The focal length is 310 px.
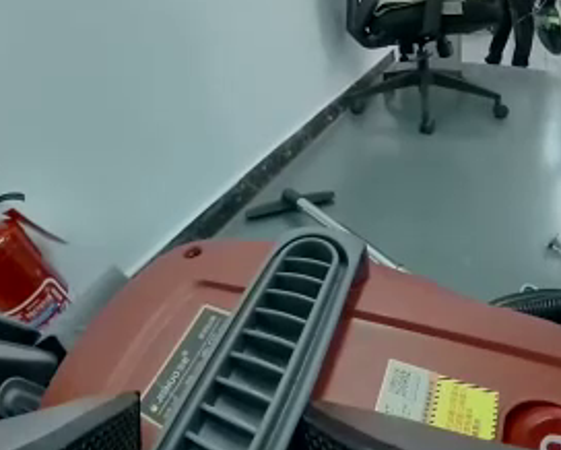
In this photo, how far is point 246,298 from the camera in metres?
0.11

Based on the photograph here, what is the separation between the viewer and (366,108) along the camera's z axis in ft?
4.88

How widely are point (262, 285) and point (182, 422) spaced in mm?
55

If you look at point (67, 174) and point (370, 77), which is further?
point (370, 77)

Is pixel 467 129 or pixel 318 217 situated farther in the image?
pixel 467 129

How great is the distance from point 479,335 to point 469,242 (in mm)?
730

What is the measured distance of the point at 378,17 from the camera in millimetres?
1050

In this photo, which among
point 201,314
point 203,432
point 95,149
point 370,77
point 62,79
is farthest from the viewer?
point 370,77

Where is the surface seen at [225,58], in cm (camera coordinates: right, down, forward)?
(-13.6, -46.4, 80.6)

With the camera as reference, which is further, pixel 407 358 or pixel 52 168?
pixel 52 168

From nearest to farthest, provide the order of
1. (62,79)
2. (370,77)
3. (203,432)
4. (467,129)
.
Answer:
(203,432)
(62,79)
(467,129)
(370,77)

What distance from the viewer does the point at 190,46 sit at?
69.7 centimetres

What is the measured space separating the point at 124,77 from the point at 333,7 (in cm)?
108.8

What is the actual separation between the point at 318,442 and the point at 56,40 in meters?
0.68

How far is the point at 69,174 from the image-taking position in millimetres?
514

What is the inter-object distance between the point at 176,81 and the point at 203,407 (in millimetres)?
757

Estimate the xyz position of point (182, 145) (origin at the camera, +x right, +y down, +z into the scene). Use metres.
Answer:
(-0.240, -0.204, 0.745)

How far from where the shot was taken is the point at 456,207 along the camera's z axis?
84.4 centimetres

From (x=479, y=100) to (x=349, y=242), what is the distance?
1681 mm

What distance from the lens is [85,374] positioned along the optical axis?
123 millimetres

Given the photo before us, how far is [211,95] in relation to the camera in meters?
0.79

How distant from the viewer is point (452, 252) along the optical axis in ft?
2.38

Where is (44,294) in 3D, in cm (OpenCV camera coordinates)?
(-36.4, 10.7, 38.8)
